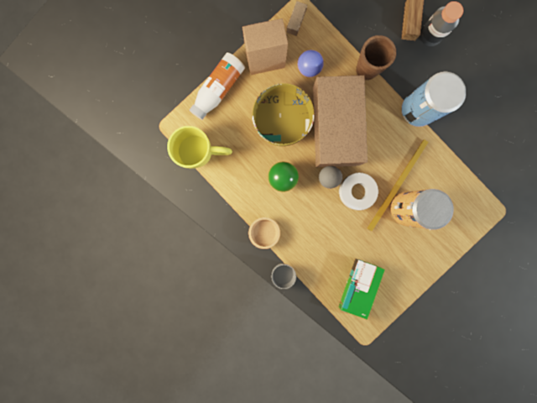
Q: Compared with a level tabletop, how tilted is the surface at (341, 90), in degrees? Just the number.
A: 0
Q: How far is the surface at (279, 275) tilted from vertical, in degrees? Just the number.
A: 89
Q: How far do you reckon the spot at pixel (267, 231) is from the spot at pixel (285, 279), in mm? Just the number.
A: 97
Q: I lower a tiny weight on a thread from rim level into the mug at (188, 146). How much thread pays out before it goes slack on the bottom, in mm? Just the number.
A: 58
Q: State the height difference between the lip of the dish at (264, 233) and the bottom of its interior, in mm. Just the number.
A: 17
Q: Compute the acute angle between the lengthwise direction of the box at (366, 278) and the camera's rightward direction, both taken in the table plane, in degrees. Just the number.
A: 70
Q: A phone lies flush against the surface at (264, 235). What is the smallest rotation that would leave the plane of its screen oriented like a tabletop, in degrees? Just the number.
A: 0
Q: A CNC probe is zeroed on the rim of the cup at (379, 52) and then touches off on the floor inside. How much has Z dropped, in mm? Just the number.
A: 81
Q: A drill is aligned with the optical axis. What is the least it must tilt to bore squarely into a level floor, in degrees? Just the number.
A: 1
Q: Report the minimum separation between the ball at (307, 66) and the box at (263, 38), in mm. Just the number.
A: 24
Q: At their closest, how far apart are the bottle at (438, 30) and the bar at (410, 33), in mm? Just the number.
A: 7
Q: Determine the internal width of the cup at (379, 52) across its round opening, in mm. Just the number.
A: 50
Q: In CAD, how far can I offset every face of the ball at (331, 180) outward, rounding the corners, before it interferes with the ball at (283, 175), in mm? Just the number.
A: 39
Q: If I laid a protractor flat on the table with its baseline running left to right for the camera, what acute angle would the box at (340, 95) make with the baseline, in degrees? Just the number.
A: 88
